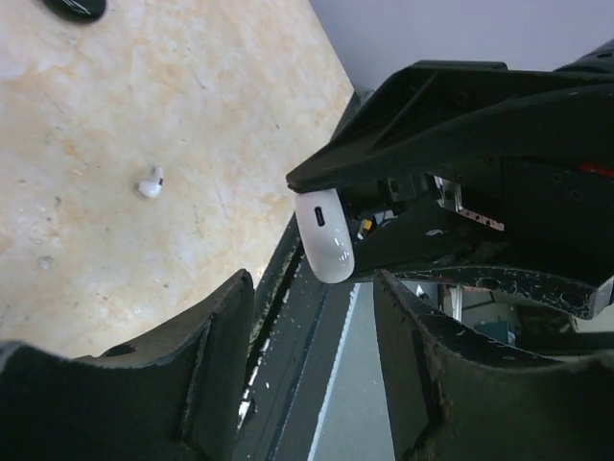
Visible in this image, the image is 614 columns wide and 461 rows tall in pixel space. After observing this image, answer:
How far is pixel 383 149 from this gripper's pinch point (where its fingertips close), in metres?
0.06

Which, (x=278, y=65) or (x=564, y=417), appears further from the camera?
(x=278, y=65)

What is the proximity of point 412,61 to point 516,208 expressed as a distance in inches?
25.41

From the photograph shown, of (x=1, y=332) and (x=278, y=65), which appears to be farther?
(x=278, y=65)

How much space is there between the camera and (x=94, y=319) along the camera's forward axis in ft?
0.85

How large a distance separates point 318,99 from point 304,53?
7.4cm

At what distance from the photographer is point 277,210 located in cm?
45.2

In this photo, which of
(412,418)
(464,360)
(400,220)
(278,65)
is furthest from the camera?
(278,65)

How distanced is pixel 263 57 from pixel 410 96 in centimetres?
37.1

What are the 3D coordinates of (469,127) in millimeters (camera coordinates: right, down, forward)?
(55, -36, 130)

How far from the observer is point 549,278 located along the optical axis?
0.15 m

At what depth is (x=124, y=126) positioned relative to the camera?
0.31m

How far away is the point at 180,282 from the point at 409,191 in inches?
12.30

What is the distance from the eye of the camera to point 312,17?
63.0 centimetres

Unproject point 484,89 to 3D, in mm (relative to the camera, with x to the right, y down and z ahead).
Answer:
(66, -54, 143)

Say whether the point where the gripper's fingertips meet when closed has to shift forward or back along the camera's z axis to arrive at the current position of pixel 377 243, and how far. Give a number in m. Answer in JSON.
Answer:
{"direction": "forward", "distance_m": 0.050}

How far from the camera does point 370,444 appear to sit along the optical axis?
1.660ft

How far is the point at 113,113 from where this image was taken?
0.989 feet

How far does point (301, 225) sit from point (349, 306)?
0.39m

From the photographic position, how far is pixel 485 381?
0.05m

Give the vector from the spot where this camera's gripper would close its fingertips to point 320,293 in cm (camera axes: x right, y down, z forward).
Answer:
(1.1, 6.1, 33.4)

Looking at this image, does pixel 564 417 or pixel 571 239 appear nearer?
pixel 564 417

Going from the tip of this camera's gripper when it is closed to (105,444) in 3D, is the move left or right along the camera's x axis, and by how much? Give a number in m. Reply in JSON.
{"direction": "left", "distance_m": 0.030}

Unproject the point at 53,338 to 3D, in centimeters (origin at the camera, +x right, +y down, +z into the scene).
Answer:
(-16.6, 6.9, 23.7)

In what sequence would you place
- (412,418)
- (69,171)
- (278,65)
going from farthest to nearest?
(278,65)
(69,171)
(412,418)

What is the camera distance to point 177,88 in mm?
362

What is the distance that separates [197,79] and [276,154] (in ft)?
0.42
